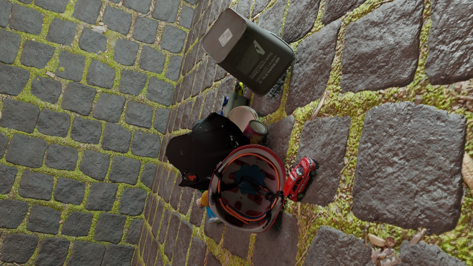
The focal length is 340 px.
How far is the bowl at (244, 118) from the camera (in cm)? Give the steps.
Endpoints: (233, 122), (252, 108)
Real size ≈ 8.5 cm
Apparent size = √((252 - 233)² + (122 - 108)²) = 24 px
Depth = focal length · real size / apparent size = 340 · 8.5 / 24 = 120.4 cm
